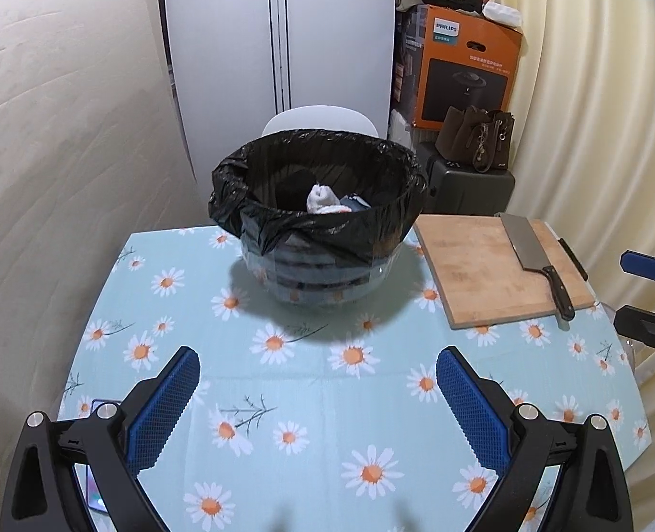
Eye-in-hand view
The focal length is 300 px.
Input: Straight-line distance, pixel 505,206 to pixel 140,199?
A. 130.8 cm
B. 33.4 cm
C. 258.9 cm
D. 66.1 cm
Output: A
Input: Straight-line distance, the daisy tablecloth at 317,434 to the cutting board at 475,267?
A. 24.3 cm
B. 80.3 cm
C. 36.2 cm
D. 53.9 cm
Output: C
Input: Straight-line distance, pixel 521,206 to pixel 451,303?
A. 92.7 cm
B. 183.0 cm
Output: A
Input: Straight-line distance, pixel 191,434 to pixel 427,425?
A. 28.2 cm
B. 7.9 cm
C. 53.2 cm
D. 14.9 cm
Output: A
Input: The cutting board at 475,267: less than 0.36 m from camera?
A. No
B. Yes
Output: A
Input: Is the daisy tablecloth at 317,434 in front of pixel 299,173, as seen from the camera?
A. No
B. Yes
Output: B
